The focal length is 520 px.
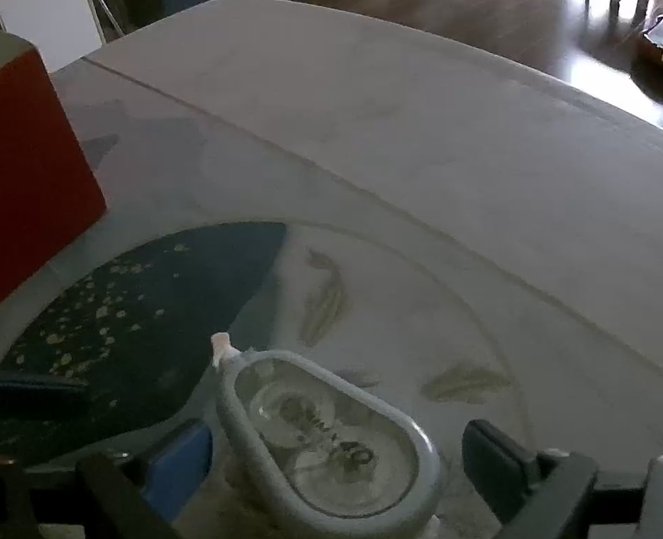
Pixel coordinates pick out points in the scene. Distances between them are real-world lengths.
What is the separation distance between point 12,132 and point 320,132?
0.176 metres

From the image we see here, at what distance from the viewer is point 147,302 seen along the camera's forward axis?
232 mm

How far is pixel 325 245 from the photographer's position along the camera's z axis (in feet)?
0.803

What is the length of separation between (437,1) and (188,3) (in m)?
1.209

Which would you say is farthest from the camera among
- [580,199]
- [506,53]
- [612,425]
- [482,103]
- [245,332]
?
[506,53]

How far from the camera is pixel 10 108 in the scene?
200 millimetres

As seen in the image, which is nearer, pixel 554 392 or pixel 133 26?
pixel 554 392

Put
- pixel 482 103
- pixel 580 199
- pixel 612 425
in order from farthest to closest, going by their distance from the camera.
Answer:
pixel 482 103 → pixel 580 199 → pixel 612 425

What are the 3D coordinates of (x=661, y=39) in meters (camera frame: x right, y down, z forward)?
(1.401, -1.026, 1.740)

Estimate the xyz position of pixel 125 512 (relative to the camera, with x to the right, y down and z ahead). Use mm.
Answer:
(-31, 35, 66)

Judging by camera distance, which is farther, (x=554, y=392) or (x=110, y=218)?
(x=110, y=218)

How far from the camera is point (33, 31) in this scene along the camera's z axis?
153.6cm

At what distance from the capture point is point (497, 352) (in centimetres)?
19.8

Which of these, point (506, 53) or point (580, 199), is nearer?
point (580, 199)

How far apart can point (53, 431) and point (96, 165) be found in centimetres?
18.8

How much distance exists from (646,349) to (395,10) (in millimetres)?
2443

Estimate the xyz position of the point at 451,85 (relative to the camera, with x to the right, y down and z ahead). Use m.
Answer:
(0.080, -0.126, 0.332)

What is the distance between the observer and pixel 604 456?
0.536 feet

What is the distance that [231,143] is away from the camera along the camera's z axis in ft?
1.014

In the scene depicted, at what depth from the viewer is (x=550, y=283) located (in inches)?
8.56

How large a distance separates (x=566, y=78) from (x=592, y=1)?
3.681 ft

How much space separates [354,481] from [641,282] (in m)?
0.170

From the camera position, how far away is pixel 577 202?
0.819ft
